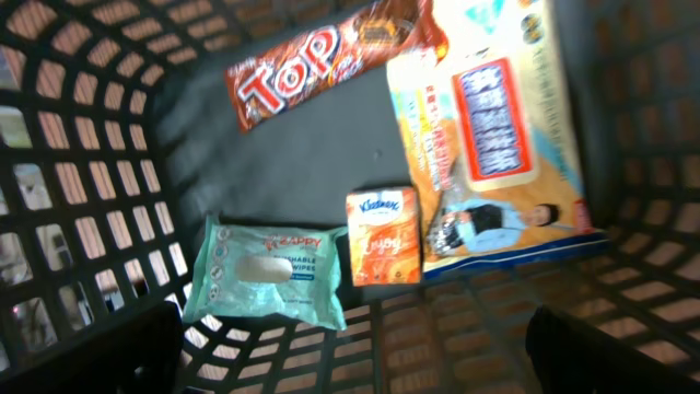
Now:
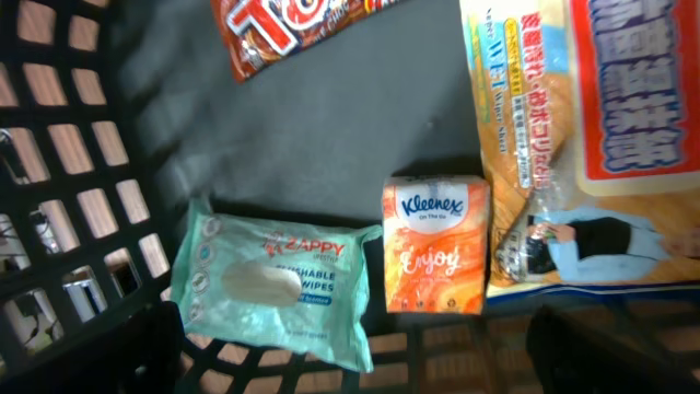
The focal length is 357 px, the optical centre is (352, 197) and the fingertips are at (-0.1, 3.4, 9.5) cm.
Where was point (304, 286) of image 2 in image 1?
[294, 268]
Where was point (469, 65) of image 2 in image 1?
[397, 116]
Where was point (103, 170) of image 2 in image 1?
[146, 194]
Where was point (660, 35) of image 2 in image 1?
[499, 96]
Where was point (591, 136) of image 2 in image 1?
[470, 154]
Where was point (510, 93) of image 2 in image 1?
[421, 132]
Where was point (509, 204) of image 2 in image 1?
[429, 203]
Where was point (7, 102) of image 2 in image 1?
[94, 146]
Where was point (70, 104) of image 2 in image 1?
[127, 148]
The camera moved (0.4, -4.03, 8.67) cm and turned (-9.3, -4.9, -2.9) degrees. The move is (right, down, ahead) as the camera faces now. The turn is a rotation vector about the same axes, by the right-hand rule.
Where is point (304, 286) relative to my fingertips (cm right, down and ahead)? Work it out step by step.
Match in image 1: (294, 268)
Lens distortion: small
Corrected for the turn = (294, 268) rotated by (9.3, 4.9, 2.9) degrees = (324, 207)
Disparity in y = 207 - 286 = -79 px
Pixels from centre = 207 - 197 = 10 px
Depth = (focal length * move down - pixels from centre * move ahead) / disparity = (357 * (-4.03) - 10 * 8.67) / (-79) = (-1438.71 - 86.7) / (-79) = -1525.41 / (-79) = 19.3 cm
Right of the camera = (x - centre x) * depth / focal length = (304 - 352) * 19.3 / 357 = -2.6 cm
Down from the camera = (y - centre y) * depth / focal length = (286 - 197) * 19.3 / 357 = 4.8 cm
Offset = (right, down, depth) - fingertips = (-2.6, 4.8, 19.3) - (-0.1, 3.4, 9.5) = (-2.5, 1.4, 9.8) cm
Would closing now pinch that exact spot? no
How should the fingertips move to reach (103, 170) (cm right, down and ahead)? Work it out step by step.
Match in image 1: (146, 194)
Lens distortion: small
Corrected for the turn = (146, 194) rotated by (9.3, 4.9, 2.9) degrees = (184, 127)
Disparity in x = 184 - 103 = 81 px
Pixels from centre = 184 - 352 = -168 px
Depth = (focal length * move right - pixels from centre * move ahead) / disparity = (357 * 0.4 - (-168) * 8.67) / 81 = (142.8 - (-1456.56)) / 81 = 1599.36 / 81 = 19.7 cm
Right of the camera: about -13.9 cm
Down from the camera: about -1.5 cm
Offset = (right, down, depth) - fingertips = (-13.9, -1.5, 19.7) - (-0.1, 3.4, 9.5) = (-13.8, -4.9, 10.2) cm
Would closing now pinch that exact spot? no
